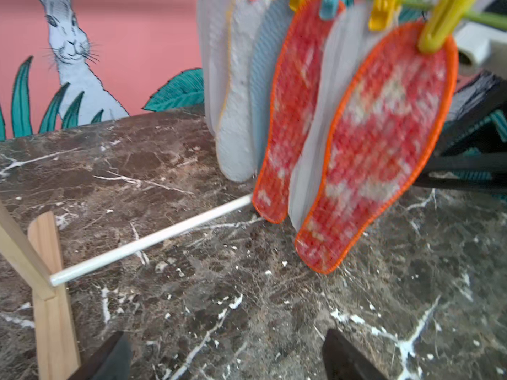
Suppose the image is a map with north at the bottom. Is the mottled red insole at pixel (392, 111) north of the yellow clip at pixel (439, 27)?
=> yes
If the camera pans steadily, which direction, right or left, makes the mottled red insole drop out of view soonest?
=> left
